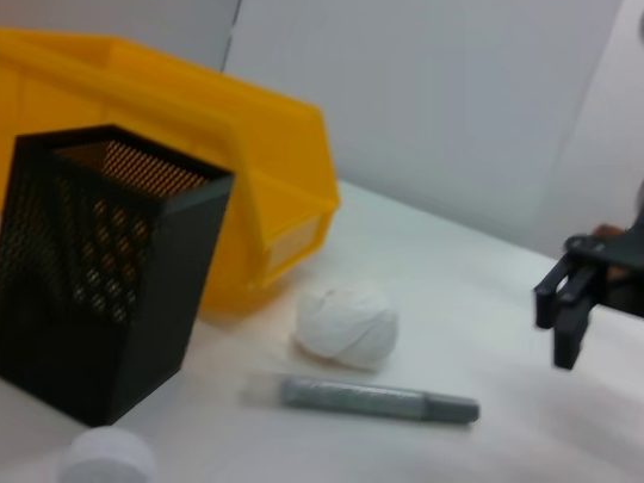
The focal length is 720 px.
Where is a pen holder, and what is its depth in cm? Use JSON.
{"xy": [97, 270], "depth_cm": 29.4}
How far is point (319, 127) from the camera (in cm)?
51.3
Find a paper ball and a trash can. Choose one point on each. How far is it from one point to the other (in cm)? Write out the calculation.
Paper ball: pixel (348, 323), depth ~ 40.0 cm
Trash can: pixel (168, 113), depth ~ 41.2 cm
Offset in the image plane ~ 15.4 cm
Depth offset = 41.2 - 40.0 = 1.2 cm
Distance = sqrt(offset in the image plane**2 + depth offset**2) = sqrt(15.4**2 + 1.2**2) = 15.4 cm
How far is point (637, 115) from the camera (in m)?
2.341
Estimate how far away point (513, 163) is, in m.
0.798
